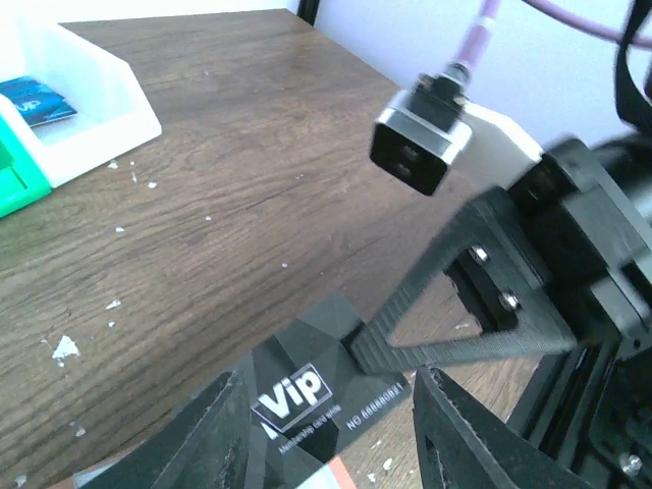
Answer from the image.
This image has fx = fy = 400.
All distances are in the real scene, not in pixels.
how far apart the spot at pixel (182,172) and the spot at pixel (45,247)
Tell me briefly.
=> Around 14.3 centimetres, point to point.
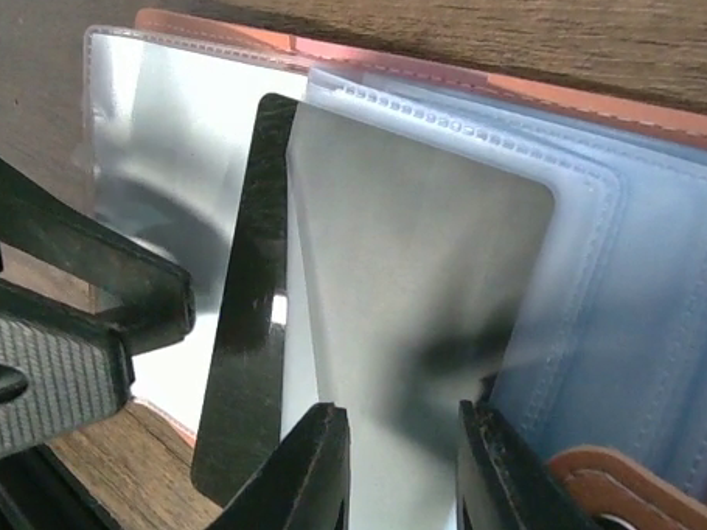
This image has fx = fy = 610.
how far apart the spot at pixel (375,47) and the spot at pixel (330,154)
Tell me briefly.
=> Around 2.4 centimetres, point to point.
